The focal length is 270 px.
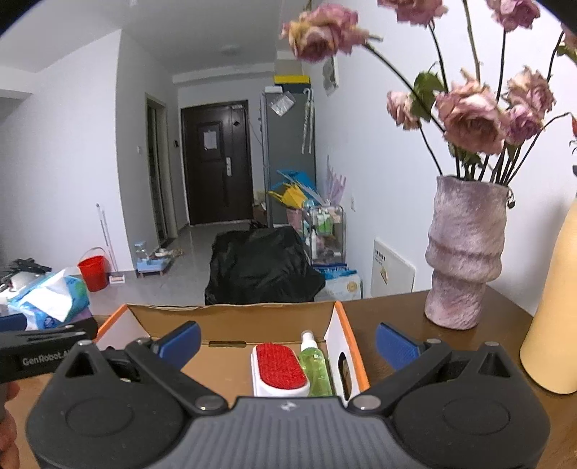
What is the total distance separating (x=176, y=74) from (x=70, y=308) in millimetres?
4678

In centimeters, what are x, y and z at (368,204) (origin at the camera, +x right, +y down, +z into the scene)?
(44.9, -31.8, 145.8)

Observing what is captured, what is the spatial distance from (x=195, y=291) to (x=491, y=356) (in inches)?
91.72

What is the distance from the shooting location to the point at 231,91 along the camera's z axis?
383.2 centimetres

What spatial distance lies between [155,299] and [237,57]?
3607 mm

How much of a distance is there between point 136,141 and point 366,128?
2.560m

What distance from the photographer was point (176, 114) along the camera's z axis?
12.396ft

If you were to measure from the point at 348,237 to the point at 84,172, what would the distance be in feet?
8.528

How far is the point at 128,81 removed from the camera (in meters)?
2.020

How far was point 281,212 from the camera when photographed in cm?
289.1

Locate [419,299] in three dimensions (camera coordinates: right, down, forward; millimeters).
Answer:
(259, 79, 487)

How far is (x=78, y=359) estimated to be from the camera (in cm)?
6.3

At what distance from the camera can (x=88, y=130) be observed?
188.2 centimetres

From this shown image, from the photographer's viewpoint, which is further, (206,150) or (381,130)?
(206,150)

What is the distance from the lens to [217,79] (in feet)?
12.046

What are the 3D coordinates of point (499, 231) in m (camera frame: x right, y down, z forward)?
(0.306, -0.042, 0.302)

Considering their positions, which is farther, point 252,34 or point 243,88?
point 243,88

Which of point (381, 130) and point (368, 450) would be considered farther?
point (381, 130)

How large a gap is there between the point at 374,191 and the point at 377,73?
0.642 m

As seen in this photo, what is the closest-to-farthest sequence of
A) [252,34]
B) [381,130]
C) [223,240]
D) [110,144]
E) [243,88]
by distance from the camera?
[381,130] → [223,240] → [110,144] → [252,34] → [243,88]

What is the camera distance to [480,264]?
0.321 meters

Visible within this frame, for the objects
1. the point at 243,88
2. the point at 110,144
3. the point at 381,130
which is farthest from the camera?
the point at 243,88

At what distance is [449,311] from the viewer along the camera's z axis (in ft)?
1.239
